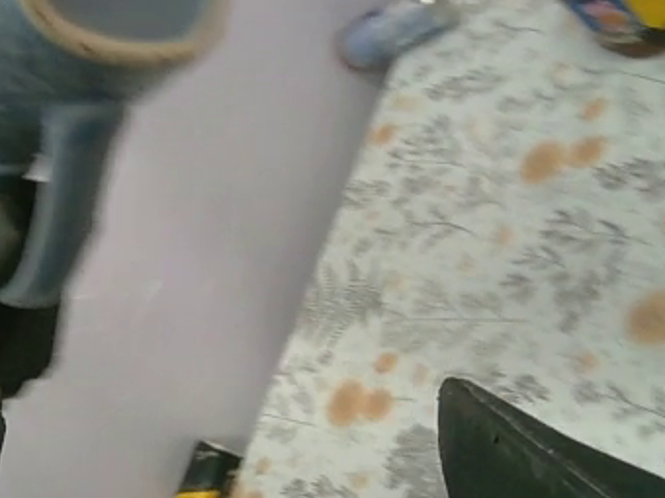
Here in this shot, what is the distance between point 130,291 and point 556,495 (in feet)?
2.279

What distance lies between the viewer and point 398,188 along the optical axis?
0.784 metres

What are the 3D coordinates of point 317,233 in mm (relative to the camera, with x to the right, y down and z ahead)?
(-19, -17, 894)

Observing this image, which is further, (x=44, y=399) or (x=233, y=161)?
(x=233, y=161)

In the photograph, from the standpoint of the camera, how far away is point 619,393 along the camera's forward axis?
516 mm

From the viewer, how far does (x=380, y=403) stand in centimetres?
66.8

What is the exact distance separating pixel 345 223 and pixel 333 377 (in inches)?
7.00

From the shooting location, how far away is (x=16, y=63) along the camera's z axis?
0.404 feet

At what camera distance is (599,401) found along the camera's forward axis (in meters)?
0.523

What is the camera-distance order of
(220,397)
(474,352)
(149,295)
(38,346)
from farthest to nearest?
(220,397), (149,295), (474,352), (38,346)

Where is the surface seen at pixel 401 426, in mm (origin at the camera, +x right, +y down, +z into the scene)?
(56, 147, 639)

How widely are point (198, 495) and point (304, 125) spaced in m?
0.421

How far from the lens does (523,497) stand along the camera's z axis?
0.109m

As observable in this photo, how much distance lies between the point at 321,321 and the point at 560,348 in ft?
0.904

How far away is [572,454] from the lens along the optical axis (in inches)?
4.24

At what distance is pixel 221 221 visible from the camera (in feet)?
2.682

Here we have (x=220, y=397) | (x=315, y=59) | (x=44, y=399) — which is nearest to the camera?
(x=44, y=399)

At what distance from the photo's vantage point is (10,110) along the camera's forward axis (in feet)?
0.440

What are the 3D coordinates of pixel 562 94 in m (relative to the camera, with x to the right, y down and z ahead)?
(0.187, -0.127, 0.677)

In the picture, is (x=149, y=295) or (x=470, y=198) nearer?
(x=470, y=198)

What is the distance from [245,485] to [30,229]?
0.643 m

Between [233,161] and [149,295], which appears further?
[233,161]

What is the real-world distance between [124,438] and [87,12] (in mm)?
692
